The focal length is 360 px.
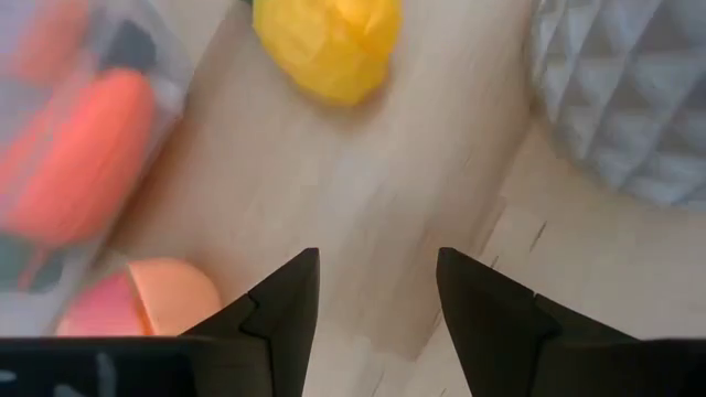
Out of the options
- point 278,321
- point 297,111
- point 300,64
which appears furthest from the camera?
point 297,111

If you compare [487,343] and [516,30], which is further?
[516,30]

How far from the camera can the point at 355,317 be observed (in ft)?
0.471

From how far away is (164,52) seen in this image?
0.534 ft

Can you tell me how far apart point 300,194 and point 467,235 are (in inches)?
2.76

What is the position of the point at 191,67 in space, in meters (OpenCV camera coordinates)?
(-0.072, -0.060, 0.161)

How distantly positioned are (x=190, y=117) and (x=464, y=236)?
0.424 feet

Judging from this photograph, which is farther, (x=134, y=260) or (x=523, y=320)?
(x=134, y=260)

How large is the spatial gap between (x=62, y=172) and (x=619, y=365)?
0.159 meters

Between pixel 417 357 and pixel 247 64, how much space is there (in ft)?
0.471

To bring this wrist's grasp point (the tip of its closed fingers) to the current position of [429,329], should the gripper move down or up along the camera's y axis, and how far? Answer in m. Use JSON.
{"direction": "down", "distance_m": 0.032}

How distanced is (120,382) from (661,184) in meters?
0.143

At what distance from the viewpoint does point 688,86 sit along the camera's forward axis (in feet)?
0.256

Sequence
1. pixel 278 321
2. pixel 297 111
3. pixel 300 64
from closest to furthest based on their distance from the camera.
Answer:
pixel 278 321, pixel 300 64, pixel 297 111

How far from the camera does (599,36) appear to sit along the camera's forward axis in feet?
0.310

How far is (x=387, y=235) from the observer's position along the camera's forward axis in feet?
0.477

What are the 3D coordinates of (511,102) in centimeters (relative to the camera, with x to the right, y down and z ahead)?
(6.6, -4.1, 14.6)

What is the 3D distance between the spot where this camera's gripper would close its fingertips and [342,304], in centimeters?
4.5

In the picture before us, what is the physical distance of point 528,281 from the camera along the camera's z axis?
139 millimetres

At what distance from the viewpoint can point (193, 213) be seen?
15.4cm

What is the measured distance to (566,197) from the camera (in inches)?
5.52

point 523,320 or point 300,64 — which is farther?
point 300,64

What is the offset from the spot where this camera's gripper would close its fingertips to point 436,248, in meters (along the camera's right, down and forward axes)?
(0.024, 0.001, 0.034)

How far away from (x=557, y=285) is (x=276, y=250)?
0.370 feet

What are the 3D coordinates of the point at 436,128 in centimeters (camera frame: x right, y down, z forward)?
(3.6, -3.0, 14.8)

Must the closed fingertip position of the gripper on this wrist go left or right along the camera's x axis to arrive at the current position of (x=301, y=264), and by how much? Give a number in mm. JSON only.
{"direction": "left", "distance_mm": 23}

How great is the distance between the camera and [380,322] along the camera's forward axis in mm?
142
